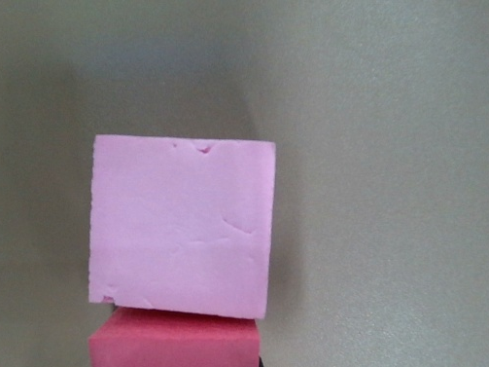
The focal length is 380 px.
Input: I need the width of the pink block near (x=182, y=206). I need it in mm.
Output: 62 mm
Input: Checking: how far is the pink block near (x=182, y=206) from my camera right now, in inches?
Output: 5 in
